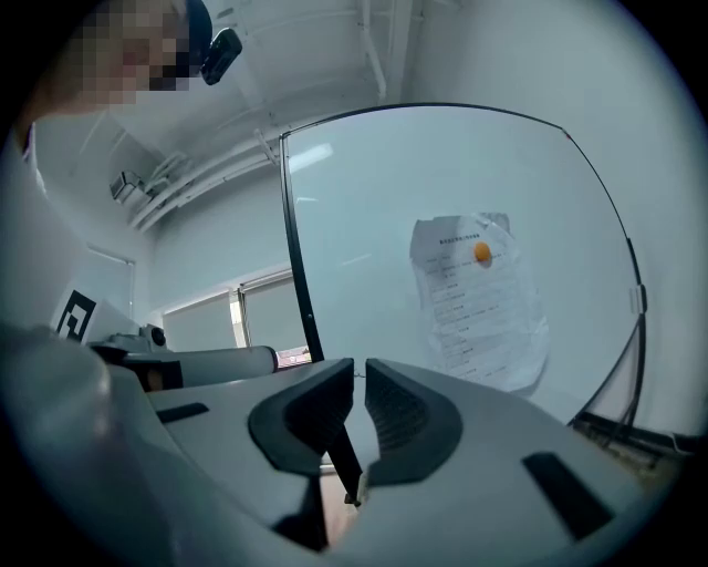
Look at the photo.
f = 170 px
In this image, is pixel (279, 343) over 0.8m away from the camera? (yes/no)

Yes

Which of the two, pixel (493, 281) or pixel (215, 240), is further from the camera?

Pixel (215, 240)

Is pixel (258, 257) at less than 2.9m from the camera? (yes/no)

Yes

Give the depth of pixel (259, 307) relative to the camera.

1.36m

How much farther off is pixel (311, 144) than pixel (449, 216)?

0.07m

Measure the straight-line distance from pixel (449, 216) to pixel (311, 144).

0.33m

